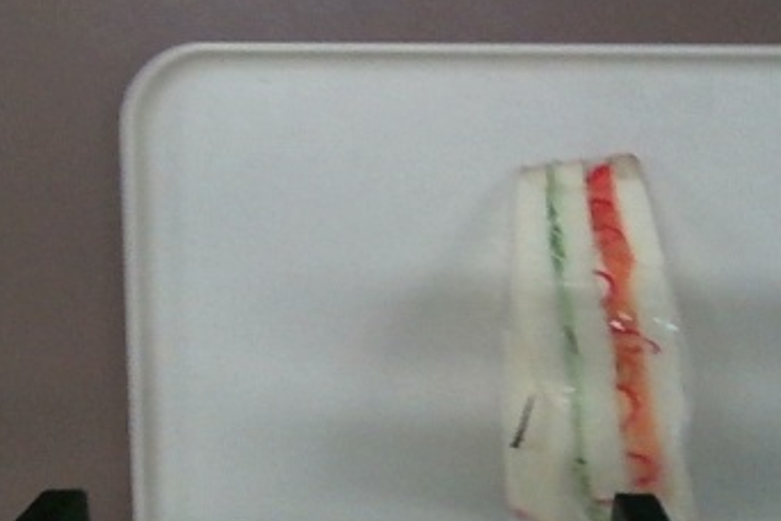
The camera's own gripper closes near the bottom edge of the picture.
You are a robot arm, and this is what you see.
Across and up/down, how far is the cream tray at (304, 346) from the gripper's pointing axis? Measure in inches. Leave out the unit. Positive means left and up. +1.4, -1.3
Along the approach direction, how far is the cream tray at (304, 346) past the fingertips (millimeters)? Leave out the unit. 200
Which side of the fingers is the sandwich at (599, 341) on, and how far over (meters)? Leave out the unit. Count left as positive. -0.076
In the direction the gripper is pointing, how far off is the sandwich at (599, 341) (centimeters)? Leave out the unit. 15.3
